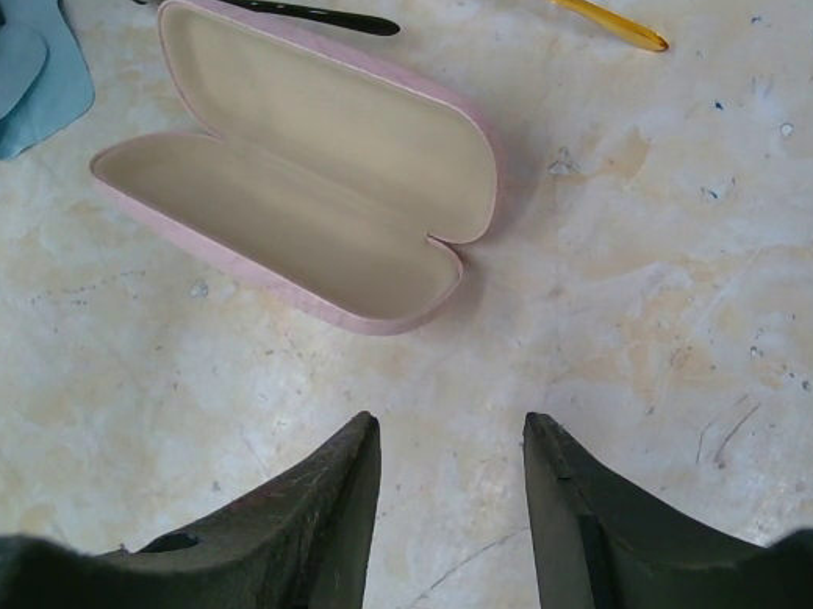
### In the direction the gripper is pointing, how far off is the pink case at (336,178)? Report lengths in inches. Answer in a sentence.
Along where the gripper points, the separation between its tips and the pink case at (336,178) is 5.7 in.

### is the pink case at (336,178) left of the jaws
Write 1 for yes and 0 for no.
1

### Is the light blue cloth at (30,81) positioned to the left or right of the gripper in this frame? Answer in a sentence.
With respect to the fingers, the light blue cloth at (30,81) is located on the left.

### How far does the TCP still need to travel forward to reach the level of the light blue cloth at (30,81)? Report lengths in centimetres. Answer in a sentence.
The along-axis distance from the fingertips to the light blue cloth at (30,81) works out to 22.3 cm.

